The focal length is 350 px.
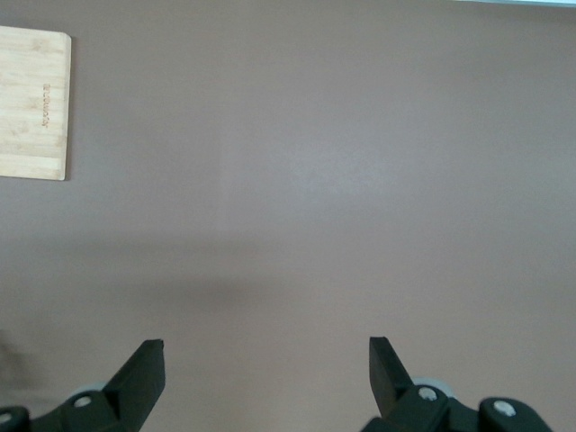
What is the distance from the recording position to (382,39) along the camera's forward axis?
1.939ft

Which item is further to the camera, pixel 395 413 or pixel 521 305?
pixel 521 305

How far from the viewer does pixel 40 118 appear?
567mm

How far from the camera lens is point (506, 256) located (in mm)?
618

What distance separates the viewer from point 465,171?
608mm

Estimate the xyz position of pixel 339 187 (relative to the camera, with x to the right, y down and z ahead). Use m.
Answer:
(0.085, -0.051, 0.602)

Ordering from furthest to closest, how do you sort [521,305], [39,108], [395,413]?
[521,305]
[39,108]
[395,413]

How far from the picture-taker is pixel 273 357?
0.615 metres

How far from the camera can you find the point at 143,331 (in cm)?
60.5

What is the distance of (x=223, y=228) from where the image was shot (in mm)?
600

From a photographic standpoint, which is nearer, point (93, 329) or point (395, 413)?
point (395, 413)

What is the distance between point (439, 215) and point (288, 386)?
405mm

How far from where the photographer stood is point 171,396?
612 mm

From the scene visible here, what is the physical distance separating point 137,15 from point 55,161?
27.9cm

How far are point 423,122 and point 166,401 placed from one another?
0.667m

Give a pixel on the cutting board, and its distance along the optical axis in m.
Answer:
(31, 103), 0.565 m

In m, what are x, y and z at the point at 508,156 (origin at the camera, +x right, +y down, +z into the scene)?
(0.384, -0.108, 0.608)

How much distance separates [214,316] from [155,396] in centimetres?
48.5
